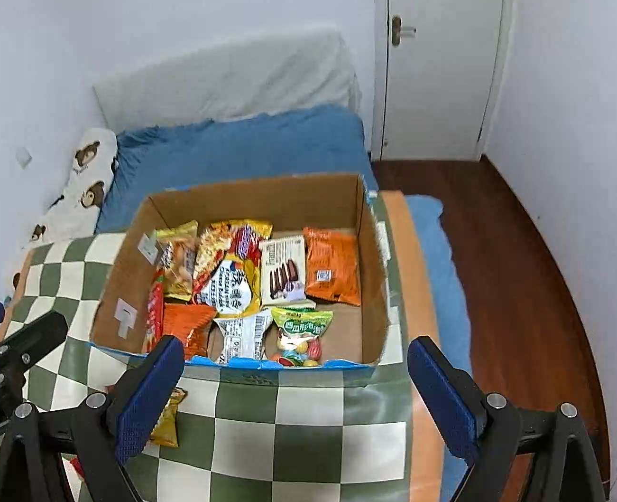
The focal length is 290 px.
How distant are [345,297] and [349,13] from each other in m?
1.527

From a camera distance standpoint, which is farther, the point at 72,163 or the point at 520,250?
the point at 520,250

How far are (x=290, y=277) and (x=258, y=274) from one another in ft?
0.195

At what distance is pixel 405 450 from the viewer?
26.4 cm

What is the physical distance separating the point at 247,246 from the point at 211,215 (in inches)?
3.23

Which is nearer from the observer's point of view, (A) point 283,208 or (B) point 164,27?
(A) point 283,208

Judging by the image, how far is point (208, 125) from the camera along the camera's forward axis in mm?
1471

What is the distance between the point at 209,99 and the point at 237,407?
160.8 centimetres

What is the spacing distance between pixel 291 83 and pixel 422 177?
1.018 meters

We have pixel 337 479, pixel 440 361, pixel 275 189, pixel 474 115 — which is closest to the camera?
pixel 440 361

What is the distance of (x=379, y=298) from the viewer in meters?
0.290

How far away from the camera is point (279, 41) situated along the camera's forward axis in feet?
4.055

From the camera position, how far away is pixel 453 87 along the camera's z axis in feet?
4.822

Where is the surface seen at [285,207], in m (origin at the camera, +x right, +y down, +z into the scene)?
(-0.034, -0.063, 0.423)

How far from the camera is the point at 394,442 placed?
10.69 inches

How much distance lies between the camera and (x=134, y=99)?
4.430ft

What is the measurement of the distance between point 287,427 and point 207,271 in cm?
23.1

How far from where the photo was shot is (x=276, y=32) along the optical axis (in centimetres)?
120.6

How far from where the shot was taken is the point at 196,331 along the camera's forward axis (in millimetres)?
334

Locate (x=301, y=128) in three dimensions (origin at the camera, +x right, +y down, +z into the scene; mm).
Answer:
(-30, -597, 1346)

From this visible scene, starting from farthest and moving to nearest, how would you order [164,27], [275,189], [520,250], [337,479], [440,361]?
[520,250] → [164,27] → [275,189] → [337,479] → [440,361]

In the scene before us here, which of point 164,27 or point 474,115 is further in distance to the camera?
point 474,115

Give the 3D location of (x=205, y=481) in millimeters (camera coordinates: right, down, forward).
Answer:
(-123, 282, 260)
